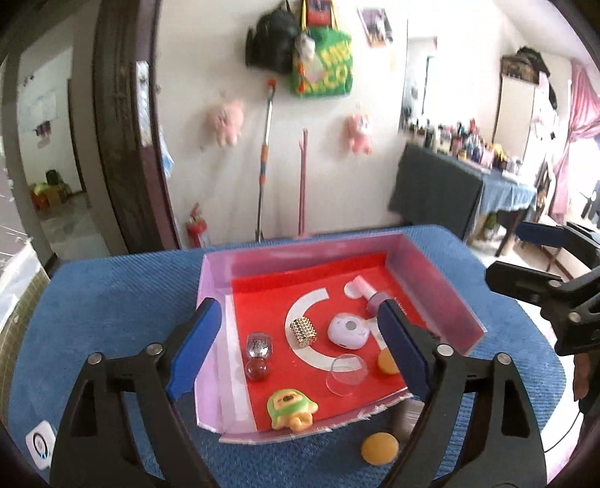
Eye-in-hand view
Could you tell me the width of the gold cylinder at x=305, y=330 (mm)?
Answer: 27 millimetres.
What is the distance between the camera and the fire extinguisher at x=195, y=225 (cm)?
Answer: 122.1 centimetres.
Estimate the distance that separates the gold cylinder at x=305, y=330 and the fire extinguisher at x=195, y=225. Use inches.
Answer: 44.9 inches.
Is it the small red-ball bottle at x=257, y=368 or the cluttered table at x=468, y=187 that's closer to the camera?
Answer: The small red-ball bottle.
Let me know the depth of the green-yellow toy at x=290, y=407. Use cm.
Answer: 16.8 centimetres.
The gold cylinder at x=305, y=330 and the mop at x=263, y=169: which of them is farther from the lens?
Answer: The mop.
